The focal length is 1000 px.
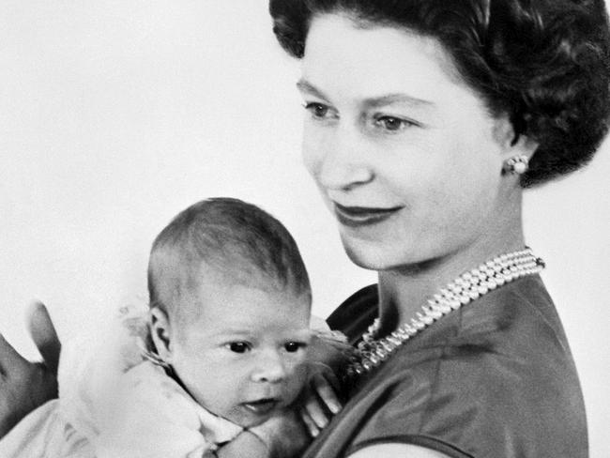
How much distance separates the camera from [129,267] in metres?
1.07

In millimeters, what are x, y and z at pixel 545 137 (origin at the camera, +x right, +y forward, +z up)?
(226, 937, 86)

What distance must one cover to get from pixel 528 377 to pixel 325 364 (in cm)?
22

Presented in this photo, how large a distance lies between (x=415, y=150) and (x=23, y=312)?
492mm

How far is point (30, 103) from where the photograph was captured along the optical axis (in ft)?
3.61

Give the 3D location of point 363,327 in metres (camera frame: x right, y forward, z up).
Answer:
(0.07, 1.14, -0.11)

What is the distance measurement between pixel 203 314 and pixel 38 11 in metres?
0.41

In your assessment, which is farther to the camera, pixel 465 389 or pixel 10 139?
pixel 10 139

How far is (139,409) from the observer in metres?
0.96

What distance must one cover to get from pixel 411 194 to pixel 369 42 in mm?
143

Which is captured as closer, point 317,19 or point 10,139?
point 317,19

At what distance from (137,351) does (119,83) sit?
0.30 metres

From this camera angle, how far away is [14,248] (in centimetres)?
111

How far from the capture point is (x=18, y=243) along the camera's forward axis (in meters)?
1.12

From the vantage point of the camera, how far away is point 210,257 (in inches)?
36.7

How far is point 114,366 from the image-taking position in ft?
3.30

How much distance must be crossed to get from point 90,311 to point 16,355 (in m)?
0.09

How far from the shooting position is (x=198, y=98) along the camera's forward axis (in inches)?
43.4

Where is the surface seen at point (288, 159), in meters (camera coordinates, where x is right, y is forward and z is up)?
(-0.02, 1.10, 0.08)

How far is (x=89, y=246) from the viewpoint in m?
1.10

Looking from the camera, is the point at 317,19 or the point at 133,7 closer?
the point at 317,19
